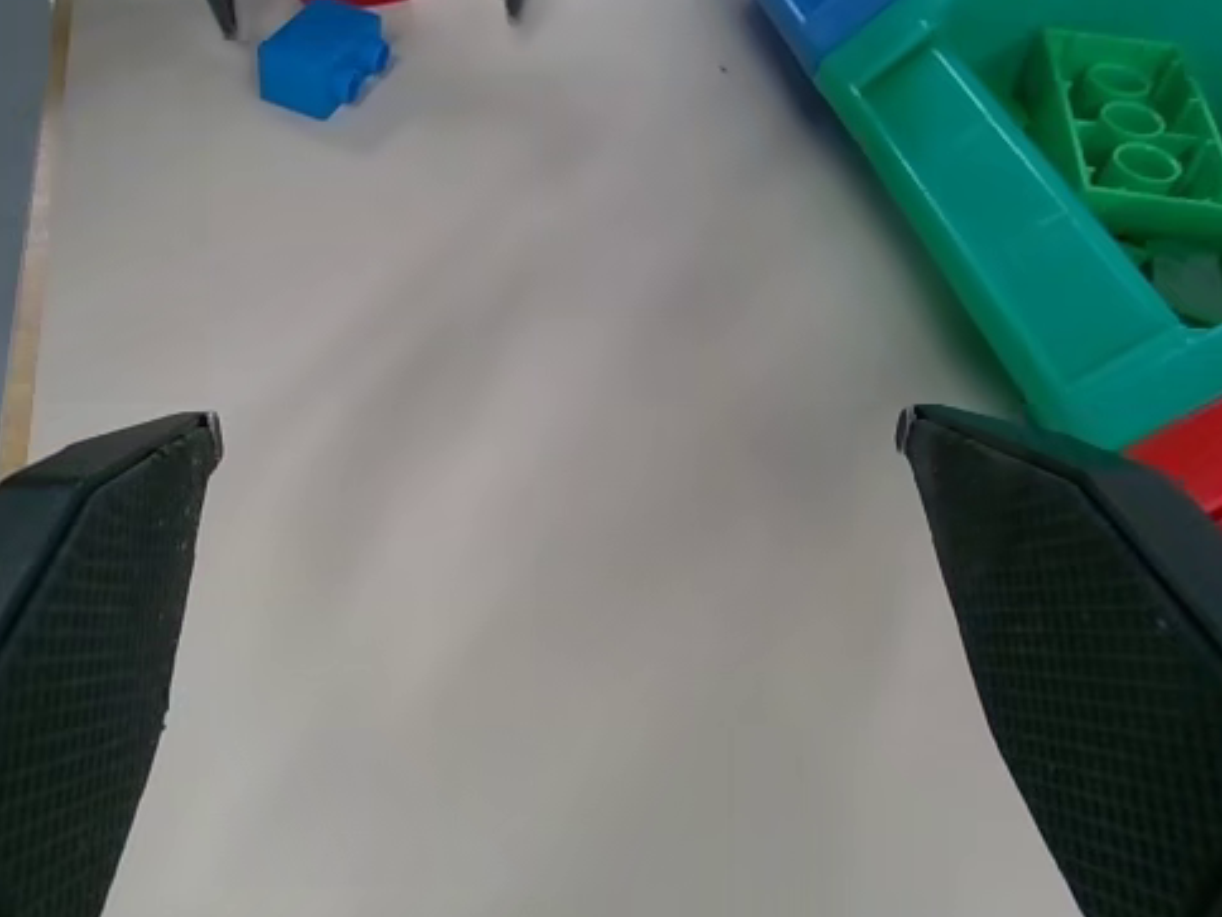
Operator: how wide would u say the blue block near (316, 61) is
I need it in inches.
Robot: Roughly 1.0 in.
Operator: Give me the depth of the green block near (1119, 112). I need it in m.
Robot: 0.221 m, roughly.
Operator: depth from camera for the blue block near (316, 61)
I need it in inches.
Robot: Roughly 9.8 in.
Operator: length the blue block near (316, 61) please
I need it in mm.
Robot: around 36 mm
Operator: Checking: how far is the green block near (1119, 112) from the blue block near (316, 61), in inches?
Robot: They're about 7.4 in apart.
